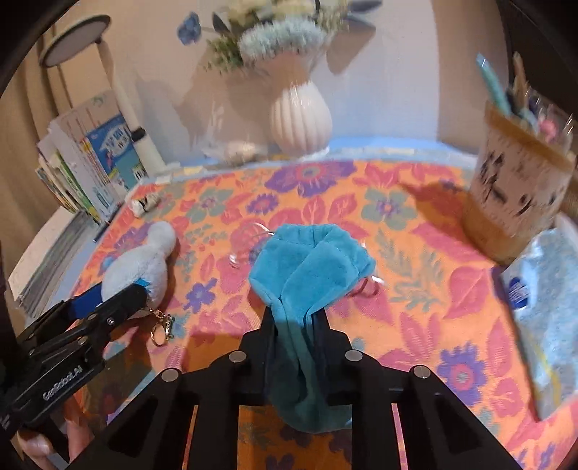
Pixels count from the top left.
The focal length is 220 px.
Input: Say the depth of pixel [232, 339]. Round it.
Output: It's roughly 15 centimeters from the lens.
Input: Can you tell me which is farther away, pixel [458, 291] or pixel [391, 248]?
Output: It would be pixel [391, 248].
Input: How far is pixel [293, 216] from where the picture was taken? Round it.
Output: Depth: 22 centimeters.
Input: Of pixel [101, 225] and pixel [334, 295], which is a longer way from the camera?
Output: Pixel [101, 225].
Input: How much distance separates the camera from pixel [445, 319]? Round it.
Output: It's 12 centimeters away.
